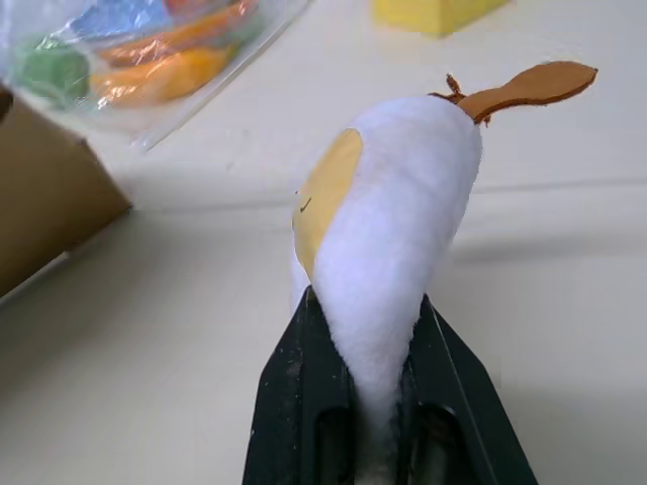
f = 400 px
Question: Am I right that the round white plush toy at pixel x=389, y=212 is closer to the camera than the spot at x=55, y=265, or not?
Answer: Yes

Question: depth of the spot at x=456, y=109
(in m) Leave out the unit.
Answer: 0.080

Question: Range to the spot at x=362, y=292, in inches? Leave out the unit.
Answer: 2.4

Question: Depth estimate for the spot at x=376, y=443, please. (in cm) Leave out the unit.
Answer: 6.3

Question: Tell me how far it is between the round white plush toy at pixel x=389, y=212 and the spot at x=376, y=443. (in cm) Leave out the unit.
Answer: 3.7

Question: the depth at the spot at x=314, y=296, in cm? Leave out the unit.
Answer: 7.4

